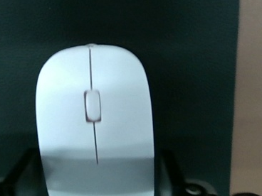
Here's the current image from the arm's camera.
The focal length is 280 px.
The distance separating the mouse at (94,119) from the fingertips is 4.1 centimeters.
